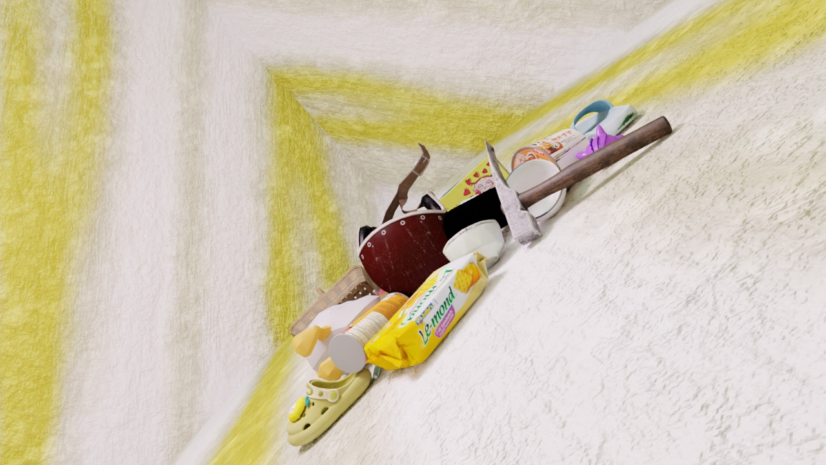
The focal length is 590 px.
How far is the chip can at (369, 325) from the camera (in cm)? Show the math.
Opposite edges: (395, 292), (343, 373)
True size across the line of sight: about 18.3 cm
Size in pixels = sqrt((395 - 343)^2 + (373 - 292)^2) = 96 px
Distance = focal length * true size / size in pixels = 590 * 18.3 / 96 = 112.5 cm
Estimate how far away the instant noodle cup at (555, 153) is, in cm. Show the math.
Opposite edges: (507, 178), (588, 143)
True size across the line of sight: about 17.0 cm
Size in pixels = sqrt((588 - 507)^2 + (178 - 143)^2) = 88 px
Distance = focal length * true size / size in pixels = 590 * 17.0 / 88 = 114.0 cm
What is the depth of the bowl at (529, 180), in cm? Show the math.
Opposite edges: (521, 163), (558, 210)
True size across the line of sight: about 10.8 cm
Size in pixels = sqrt((558 - 521)^2 + (210 - 163)^2) = 60 px
Distance = focal length * true size / size in pixels = 590 * 10.8 / 60 = 106.2 cm
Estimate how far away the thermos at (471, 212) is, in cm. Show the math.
Opposite edges: (443, 226), (501, 207)
True size across the line of sight: about 12.7 cm
Size in pixels = sqrt((501 - 443)^2 + (226 - 207)^2) = 61 px
Distance = focal length * true size / size in pixels = 590 * 12.7 / 61 = 122.8 cm
